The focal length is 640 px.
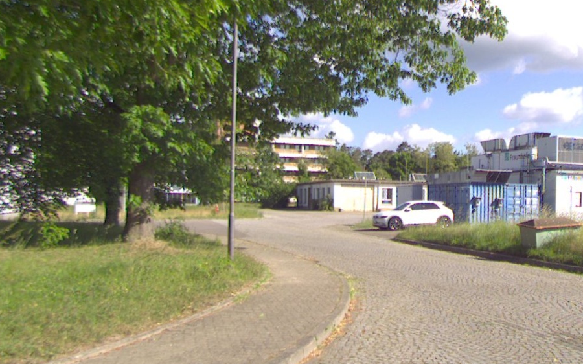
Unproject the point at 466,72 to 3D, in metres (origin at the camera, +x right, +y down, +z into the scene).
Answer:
(4.76, -2.87, 17.11)

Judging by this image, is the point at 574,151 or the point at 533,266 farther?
the point at 574,151

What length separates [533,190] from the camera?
120 ft

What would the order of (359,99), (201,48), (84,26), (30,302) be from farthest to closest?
(359,99), (30,302), (201,48), (84,26)

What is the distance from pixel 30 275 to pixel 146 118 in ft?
24.1

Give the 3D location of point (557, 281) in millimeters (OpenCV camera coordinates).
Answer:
(5059, 1818, 11629)

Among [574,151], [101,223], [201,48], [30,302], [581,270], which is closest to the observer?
[201,48]

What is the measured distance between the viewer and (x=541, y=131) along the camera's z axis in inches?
1626

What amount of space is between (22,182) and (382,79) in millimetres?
9916

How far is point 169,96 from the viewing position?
16444 mm

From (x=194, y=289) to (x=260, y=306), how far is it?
976 mm

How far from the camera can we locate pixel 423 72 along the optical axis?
1783 cm

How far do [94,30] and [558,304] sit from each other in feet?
23.7

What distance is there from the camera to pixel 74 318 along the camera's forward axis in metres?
6.88

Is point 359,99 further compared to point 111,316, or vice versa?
point 359,99

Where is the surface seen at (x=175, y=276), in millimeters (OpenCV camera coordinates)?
(-1682, 1369, 9931)

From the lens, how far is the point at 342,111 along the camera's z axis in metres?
19.9

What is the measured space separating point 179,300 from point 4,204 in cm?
1304

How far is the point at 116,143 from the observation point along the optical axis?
15768 millimetres

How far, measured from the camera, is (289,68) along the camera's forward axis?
19221 millimetres

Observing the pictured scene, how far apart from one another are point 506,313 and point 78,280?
5812mm

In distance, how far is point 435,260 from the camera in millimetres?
16101

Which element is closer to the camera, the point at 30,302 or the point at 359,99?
the point at 30,302
